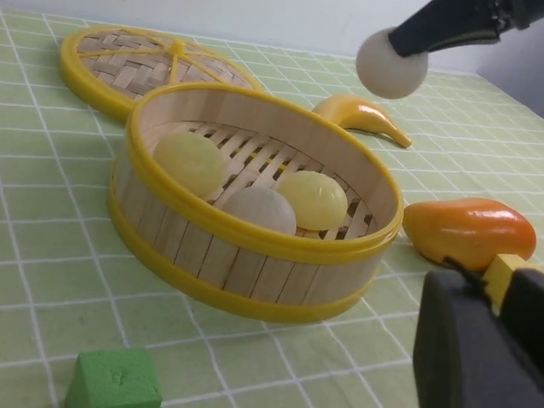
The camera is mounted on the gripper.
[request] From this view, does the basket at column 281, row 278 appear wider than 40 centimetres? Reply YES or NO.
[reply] NO.
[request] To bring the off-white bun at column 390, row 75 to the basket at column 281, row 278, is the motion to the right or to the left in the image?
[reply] Left.
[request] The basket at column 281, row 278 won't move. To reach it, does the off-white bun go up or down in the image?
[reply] Down.
